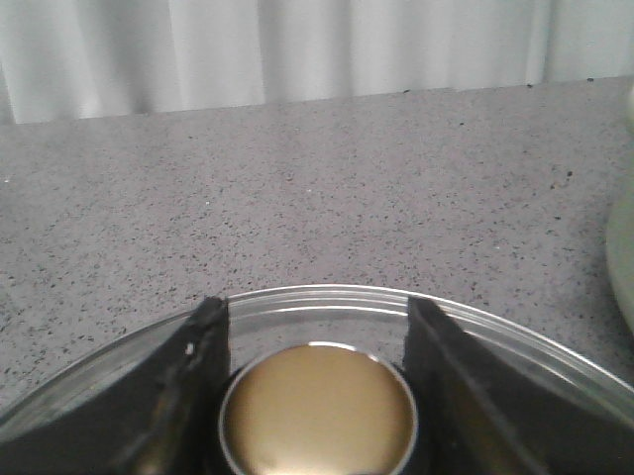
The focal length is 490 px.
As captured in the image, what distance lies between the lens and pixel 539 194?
1.063 ft

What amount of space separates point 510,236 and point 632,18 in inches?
13.87

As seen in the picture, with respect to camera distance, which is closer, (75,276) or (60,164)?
(75,276)

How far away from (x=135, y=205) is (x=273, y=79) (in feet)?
0.75

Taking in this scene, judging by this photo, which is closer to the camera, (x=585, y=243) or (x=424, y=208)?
(x=585, y=243)

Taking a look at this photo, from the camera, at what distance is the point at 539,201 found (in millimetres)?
317

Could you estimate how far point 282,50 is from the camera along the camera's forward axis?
1.662ft

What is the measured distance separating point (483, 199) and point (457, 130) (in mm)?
121

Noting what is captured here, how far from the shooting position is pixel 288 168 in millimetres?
388

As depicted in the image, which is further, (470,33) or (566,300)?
(470,33)

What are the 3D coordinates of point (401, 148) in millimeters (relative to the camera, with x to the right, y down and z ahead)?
(70, -57, 404)

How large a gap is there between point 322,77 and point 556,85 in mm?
240

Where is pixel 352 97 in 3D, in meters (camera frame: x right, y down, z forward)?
(0.037, -0.130, 0.527)

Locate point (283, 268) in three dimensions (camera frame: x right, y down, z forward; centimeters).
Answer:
(-1.9, 2.9, 27.7)

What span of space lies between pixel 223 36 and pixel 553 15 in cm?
33.1

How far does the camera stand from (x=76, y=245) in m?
0.32

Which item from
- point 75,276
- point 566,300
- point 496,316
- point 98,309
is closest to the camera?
point 496,316

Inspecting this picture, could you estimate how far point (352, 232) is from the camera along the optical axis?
30.4cm

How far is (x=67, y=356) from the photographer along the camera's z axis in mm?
232

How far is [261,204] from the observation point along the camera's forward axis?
1.123ft

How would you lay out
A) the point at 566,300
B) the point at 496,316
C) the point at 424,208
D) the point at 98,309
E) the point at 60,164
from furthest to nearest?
the point at 60,164 > the point at 424,208 > the point at 98,309 > the point at 566,300 > the point at 496,316

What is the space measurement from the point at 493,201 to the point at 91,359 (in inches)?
9.83

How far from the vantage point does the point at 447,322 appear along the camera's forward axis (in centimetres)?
9.2
